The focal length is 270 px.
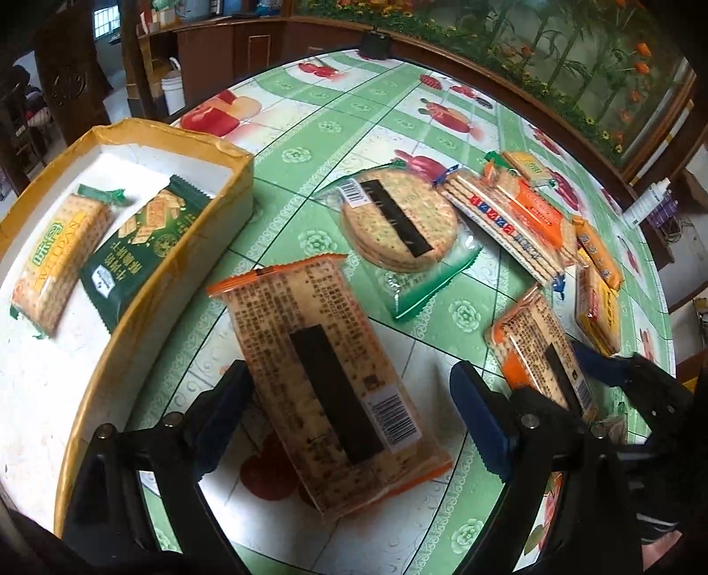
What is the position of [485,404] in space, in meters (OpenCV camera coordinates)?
(0.045, 0.038, 0.078)

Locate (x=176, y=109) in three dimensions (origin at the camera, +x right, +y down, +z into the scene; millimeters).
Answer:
(-1110, -1162, 1168)

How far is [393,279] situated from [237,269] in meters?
0.085

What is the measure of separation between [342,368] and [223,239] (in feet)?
0.281

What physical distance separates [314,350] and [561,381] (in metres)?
0.145

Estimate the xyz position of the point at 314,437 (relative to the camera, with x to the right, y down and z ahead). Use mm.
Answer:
(-14, 55, 92)

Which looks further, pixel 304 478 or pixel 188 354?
pixel 188 354

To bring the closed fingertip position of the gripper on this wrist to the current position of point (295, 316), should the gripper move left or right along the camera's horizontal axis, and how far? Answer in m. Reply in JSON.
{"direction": "left", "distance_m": 0.023}

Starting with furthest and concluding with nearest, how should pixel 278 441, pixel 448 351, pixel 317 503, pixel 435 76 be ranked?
pixel 435 76 > pixel 448 351 > pixel 278 441 > pixel 317 503

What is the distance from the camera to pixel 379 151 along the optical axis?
0.207 metres

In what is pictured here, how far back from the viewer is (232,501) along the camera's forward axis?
3.32 inches

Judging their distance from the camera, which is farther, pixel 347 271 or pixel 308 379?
pixel 347 271

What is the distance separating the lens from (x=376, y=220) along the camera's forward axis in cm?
14.7

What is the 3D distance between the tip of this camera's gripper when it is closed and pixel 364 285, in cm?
4.2

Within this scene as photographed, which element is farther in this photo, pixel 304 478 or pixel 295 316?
pixel 295 316

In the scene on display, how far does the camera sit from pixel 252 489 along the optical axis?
0.293 feet

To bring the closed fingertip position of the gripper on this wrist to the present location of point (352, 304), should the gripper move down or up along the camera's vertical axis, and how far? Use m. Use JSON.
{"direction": "up", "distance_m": 0.029}

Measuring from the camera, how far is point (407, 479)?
93 mm

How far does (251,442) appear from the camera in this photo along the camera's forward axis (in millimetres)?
100

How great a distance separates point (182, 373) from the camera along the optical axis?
105 mm

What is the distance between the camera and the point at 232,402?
8.6 cm

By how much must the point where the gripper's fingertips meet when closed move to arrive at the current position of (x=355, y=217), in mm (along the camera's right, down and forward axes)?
(2, -76, 15)

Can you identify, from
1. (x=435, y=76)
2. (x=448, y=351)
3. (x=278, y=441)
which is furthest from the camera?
(x=435, y=76)

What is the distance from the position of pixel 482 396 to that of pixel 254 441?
3.69 inches

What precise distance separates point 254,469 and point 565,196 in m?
0.435

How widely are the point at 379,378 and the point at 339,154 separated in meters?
0.169

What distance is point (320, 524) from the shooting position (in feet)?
0.285
